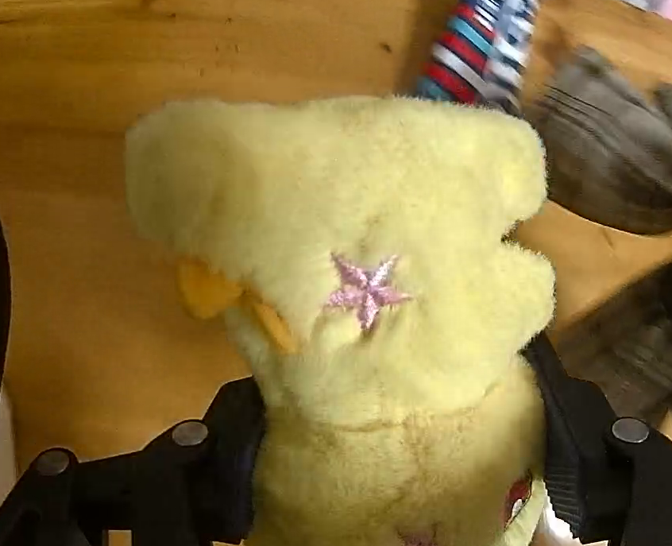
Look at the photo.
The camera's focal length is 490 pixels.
The scene depth at the yellow plush toy at x=357, y=284 is 0.08 metres.
Judging by eye, the striped snack packet at x=484, y=39 is 0.24 metres from the camera.
Straight-line distance, the yellow plush toy at x=357, y=284 to the point at x=337, y=17: 0.25 metres.
